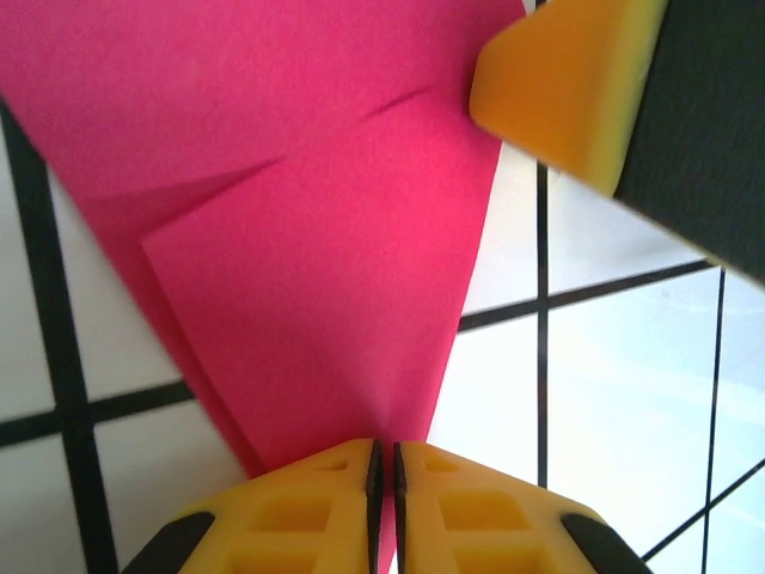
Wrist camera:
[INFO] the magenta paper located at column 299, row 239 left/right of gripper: left
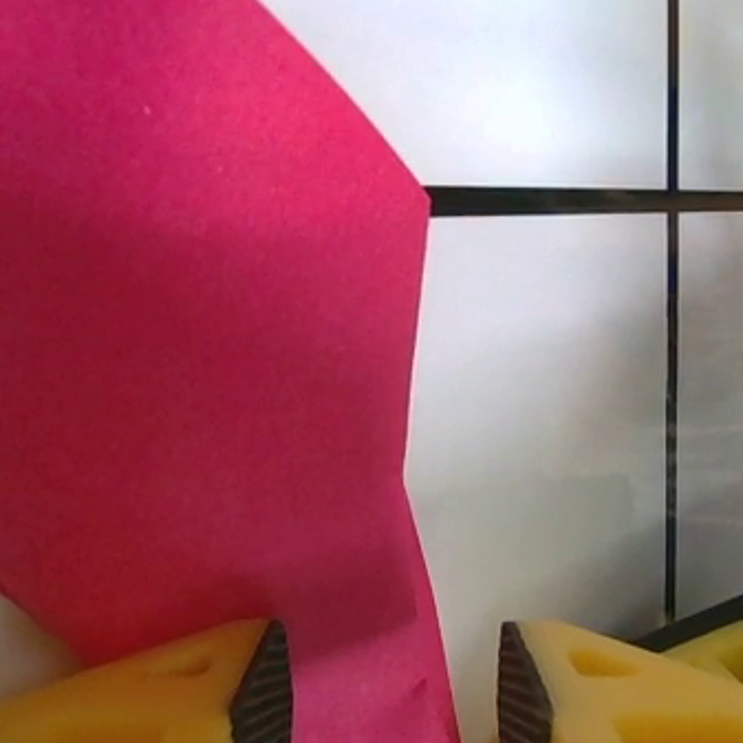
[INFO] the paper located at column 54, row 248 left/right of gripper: left
